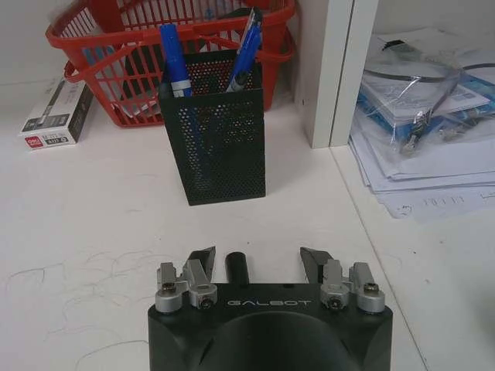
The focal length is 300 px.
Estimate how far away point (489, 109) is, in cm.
31.0
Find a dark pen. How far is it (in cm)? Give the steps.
Location: (236, 267)
Opposite edges: (226, 270), (247, 267)
Apparent size = √((247 - 226)² + (270 - 267)²) = 21 px
True size ≈ 1.5 cm
Depth = focal length · true size / apparent size = 300 · 1.5 / 21 = 21.4 cm
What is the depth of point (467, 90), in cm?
32.3
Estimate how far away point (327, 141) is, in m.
0.314
